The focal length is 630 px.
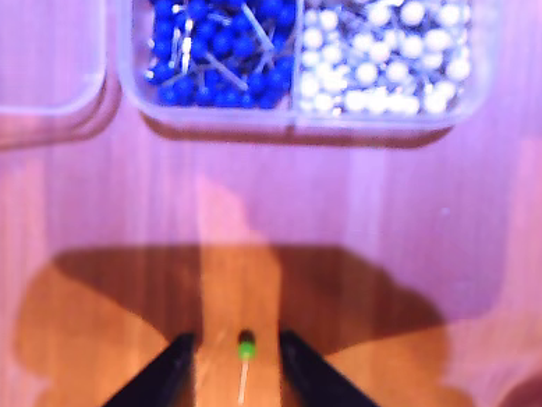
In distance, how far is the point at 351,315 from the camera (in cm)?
13.2

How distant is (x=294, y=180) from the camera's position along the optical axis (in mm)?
129

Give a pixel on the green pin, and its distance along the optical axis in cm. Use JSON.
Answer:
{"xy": [245, 351], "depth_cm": 13.3}

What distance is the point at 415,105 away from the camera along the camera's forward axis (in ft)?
0.382

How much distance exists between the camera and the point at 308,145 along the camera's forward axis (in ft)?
0.419

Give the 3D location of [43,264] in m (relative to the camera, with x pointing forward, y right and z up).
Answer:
(0.133, -0.049, -0.013)

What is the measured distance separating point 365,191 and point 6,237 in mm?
77

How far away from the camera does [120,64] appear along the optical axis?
116 mm

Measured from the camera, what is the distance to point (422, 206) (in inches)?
5.05

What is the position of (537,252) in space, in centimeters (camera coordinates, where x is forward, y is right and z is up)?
(12.9, 5.2, -1.0)

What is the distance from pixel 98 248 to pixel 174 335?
25 millimetres

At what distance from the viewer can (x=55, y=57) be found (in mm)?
127

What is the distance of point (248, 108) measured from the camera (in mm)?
120

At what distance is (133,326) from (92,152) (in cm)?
3.8

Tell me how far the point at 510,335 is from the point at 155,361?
0.232 feet
